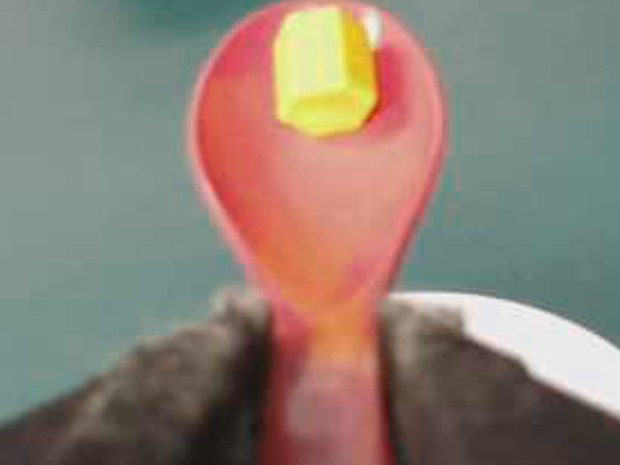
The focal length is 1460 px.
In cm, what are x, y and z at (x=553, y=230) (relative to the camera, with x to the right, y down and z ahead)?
(7.6, -0.1, 45.4)

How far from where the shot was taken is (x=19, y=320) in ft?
1.573

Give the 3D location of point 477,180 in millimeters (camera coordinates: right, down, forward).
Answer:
(54, -17, 475)

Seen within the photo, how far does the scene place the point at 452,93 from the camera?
506mm

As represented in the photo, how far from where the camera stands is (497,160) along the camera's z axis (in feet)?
1.573

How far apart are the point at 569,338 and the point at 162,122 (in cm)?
22.7

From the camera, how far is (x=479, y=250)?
0.455 meters

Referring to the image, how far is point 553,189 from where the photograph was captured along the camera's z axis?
46.5 cm

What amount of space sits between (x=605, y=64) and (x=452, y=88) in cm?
5.3

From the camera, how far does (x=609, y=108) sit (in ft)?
1.587

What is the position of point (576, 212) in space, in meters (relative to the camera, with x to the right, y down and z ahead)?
(0.083, -0.006, 0.456)

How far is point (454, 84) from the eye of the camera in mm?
509

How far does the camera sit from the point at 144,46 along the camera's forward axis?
0.563m

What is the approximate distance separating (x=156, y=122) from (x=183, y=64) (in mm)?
31

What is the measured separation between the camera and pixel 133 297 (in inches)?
18.70

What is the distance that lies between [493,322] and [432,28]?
0.201 metres

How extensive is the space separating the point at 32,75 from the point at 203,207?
113 mm
